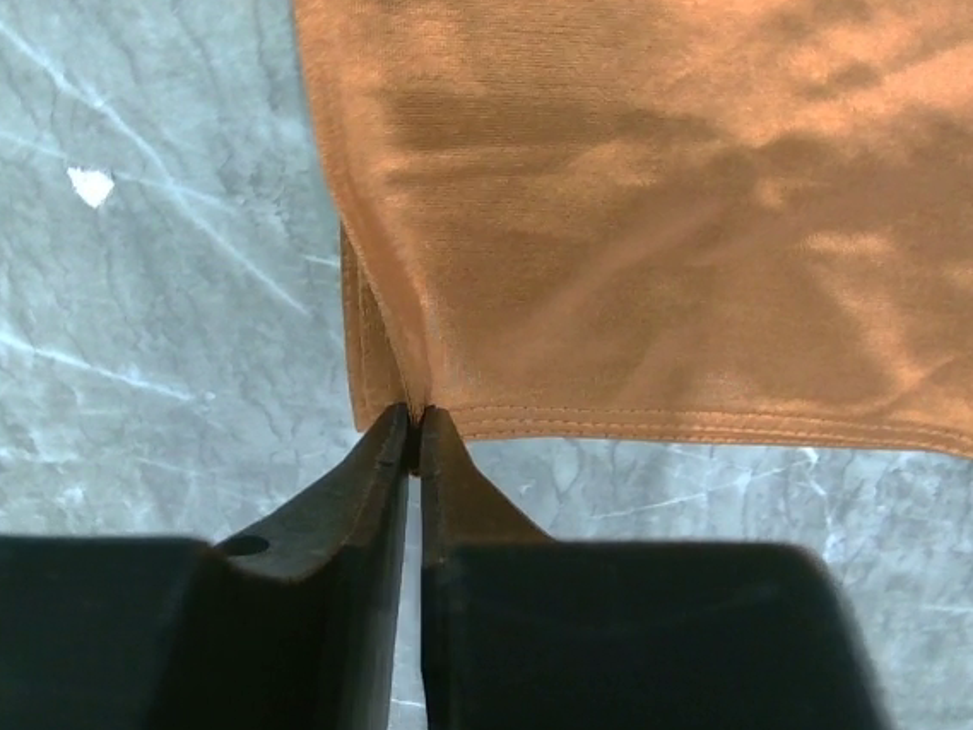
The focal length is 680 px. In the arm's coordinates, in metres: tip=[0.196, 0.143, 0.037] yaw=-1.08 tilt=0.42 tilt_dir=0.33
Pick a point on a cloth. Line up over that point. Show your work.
Cloth: pixel (652, 173)
Going straight down, the gripper lands at: (411, 369)
Error right in the picture ≈ 0.055 m
Error up in the picture ≈ 0.049 m
Picture right, in the arm's axes = (cos(yaw), sin(yaw)) = (cos(-1.08), sin(-1.08)) = (0.471, -0.882)
Picture up, in the arm's axes = (-sin(yaw), cos(yaw)) = (0.882, 0.471)
Move = error right × picture right + error up × picture up = 0.055 × (0.471, -0.882) + 0.049 × (0.882, 0.471) = (0.069, -0.025) m
Target = tip + move = (0.196, 0.143) + (0.069, -0.025) = (0.265, 0.118) m
Distance to move = √(0.069² + (-0.025)²) = 0.073 m
Lined up before the move (within 0.02 m)? 0.073 ≥ 0.02, so no
